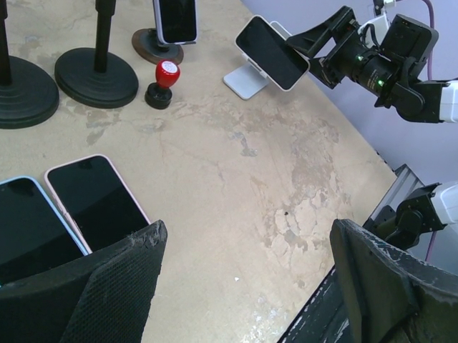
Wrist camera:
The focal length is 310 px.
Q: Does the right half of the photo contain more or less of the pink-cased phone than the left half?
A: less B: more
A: A: less
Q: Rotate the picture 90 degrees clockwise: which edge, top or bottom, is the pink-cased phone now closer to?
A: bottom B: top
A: B: top
